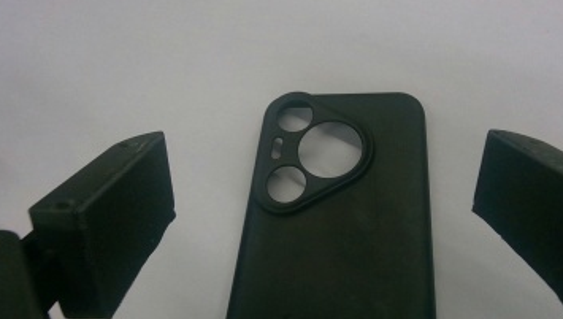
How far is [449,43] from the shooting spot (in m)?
0.179

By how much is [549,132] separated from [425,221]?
72 millimetres

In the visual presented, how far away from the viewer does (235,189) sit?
6.65 inches

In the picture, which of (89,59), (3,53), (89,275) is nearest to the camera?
(89,275)

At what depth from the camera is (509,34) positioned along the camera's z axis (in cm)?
17.3

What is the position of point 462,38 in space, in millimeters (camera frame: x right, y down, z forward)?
(97, -65, 179)

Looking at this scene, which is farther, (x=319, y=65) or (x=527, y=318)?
(x=319, y=65)

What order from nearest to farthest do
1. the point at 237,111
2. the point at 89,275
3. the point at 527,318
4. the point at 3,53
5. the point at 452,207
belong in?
the point at 89,275, the point at 527,318, the point at 452,207, the point at 237,111, the point at 3,53

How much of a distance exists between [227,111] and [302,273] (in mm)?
100

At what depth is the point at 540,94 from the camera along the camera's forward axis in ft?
0.503

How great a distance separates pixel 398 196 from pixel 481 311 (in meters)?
0.050

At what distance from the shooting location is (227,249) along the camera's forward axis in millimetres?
156

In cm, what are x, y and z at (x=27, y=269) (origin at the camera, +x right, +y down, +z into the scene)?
(-4.0, 1.7, 5.7)

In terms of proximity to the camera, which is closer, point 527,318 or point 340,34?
point 527,318

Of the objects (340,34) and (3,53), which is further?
(3,53)

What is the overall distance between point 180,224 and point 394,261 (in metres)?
0.099

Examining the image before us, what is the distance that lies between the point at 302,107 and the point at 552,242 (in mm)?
121

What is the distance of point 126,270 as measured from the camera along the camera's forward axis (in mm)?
72

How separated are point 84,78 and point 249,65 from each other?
118 mm

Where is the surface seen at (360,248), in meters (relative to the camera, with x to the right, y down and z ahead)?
(0.031, 0.034, 0.132)

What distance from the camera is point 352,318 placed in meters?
0.122

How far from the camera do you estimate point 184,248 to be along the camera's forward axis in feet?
0.529

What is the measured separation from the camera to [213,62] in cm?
21.5
